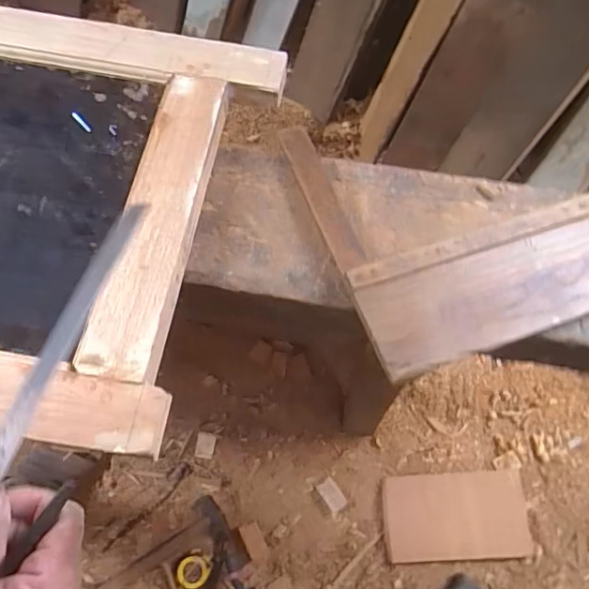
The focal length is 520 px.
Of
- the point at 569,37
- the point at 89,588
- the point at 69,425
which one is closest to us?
the point at 69,425

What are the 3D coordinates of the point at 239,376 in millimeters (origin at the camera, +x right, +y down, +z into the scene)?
(-114, 171, 1090)

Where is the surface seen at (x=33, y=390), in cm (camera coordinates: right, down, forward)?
(-18.1, 6.7, 36.3)

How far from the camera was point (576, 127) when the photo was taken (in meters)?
0.873

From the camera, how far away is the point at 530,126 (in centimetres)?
87.5

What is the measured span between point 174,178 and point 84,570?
2.673 feet

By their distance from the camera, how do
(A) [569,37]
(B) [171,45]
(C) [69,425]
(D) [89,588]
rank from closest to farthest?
(C) [69,425] → (B) [171,45] → (A) [569,37] → (D) [89,588]

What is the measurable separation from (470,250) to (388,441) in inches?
23.40

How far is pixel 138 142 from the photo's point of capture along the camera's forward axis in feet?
1.886

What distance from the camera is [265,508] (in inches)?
40.01

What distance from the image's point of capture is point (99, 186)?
549 millimetres

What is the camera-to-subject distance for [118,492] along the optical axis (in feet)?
3.375

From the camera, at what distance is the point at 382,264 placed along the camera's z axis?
0.514 m

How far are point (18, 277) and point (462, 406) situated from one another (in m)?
0.826

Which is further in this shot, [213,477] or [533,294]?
[213,477]

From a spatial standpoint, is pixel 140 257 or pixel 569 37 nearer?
pixel 140 257

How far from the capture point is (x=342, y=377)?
82.7cm

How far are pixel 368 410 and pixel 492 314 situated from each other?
0.392 meters

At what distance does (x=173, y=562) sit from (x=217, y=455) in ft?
0.672

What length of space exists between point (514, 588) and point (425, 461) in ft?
0.844

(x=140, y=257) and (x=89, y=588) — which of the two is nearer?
(x=140, y=257)

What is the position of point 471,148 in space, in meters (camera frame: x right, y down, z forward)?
(0.320, -0.264, 0.947)

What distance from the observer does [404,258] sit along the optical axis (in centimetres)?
52.0
